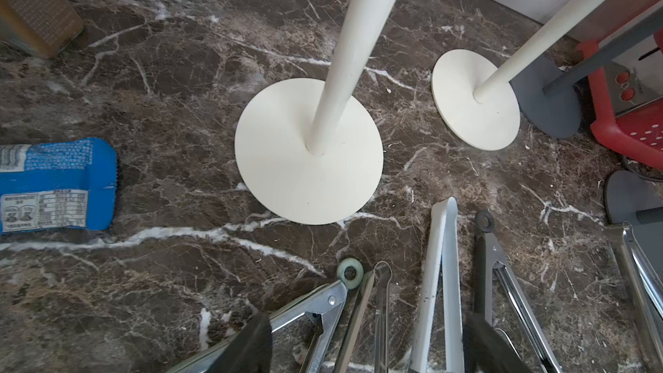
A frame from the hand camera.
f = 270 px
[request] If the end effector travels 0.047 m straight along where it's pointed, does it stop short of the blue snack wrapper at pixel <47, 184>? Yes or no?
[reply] yes
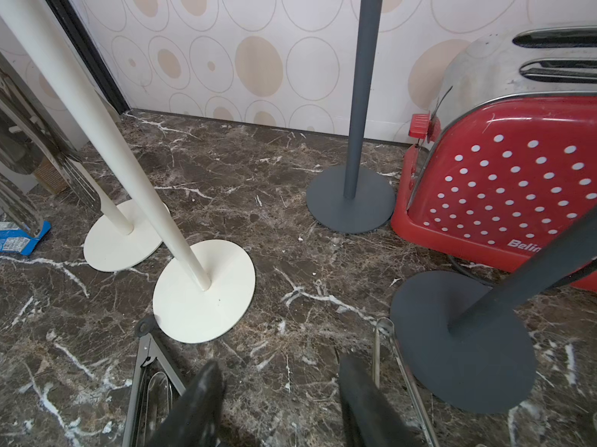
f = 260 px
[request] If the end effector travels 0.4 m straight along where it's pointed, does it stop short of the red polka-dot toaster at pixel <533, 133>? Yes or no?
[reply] no
